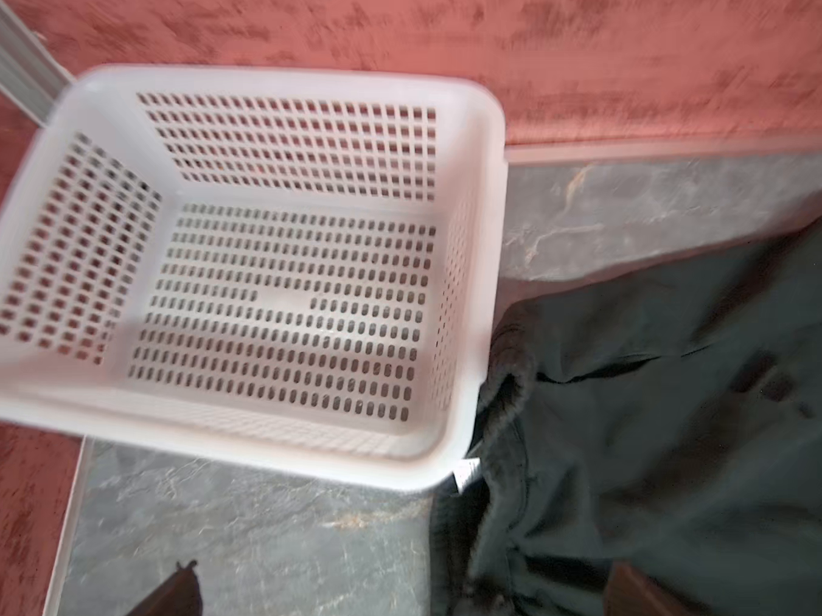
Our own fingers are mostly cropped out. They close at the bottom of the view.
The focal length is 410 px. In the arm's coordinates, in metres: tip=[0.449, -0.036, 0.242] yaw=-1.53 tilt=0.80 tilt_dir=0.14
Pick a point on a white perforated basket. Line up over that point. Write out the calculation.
White perforated basket: pixel (227, 294)
Going straight down, the gripper lands at: (430, 532)
Error right in the picture ≈ -0.182 m
Error up in the picture ≈ 0.192 m
Picture right, in the arm's axes = (cos(yaw), sin(yaw)) = (cos(-1.53), sin(-1.53)) = (0.041, -0.999)
Picture up, in the arm's axes = (-sin(yaw), cos(yaw)) = (0.999, 0.041)
Move = error right * picture right + error up * picture up = -0.182 * (0.041, -0.999) + 0.192 * (0.999, 0.041) = (0.184, 0.190) m
Target = tip + move = (0.449, -0.036) + (0.184, 0.190) = (0.633, 0.154) m
Length of the move = sqrt(0.184^2 + 0.190^2) = 0.264 m
Lined up to begin with (within 0.02 m)? 0.264 >= 0.02, so no
